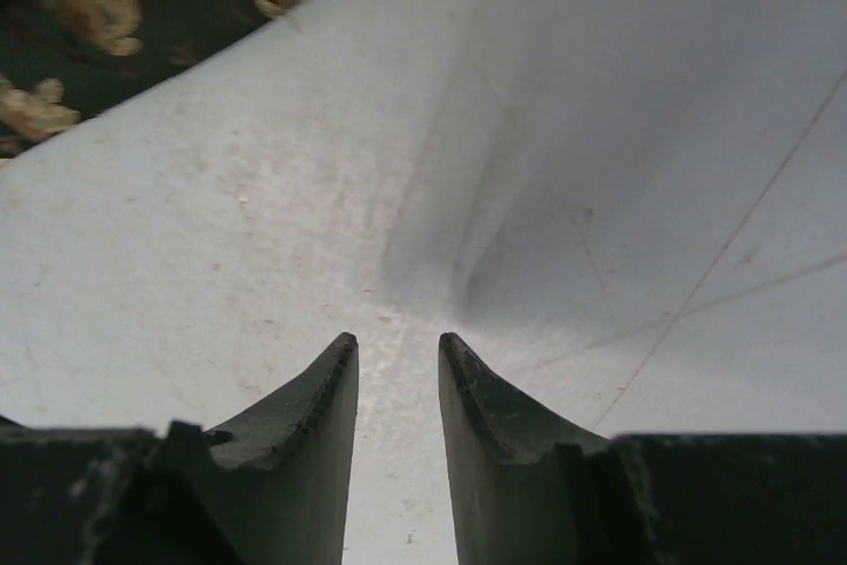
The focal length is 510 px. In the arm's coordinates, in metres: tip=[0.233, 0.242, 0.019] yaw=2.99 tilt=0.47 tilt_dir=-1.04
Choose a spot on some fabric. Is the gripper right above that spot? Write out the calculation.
Fabric: pixel (14, 67)
Going straight down, the gripper lands at: (409, 317)
Error right in the image ≈ -0.110 m
Error up in the image ≈ 0.073 m
Image right, in the arm's axes = (cos(yaw), sin(yaw)) = (cos(2.99), sin(2.99)) = (-0.989, 0.151)
Image up, in the arm's axes = (-sin(yaw), cos(yaw)) = (-0.151, -0.989)
Move = error right * image right + error up * image up = -0.110 * (-0.989, 0.151) + 0.073 * (-0.151, -0.989) = (0.098, -0.089) m
New position = tip + move = (0.233, 0.242) + (0.098, -0.089) = (0.331, 0.153) m
Distance to move = sqrt(0.098^2 + (-0.089)^2) = 0.132 m
Lined up (within 0.02 m)? 0.132 >= 0.02, so no
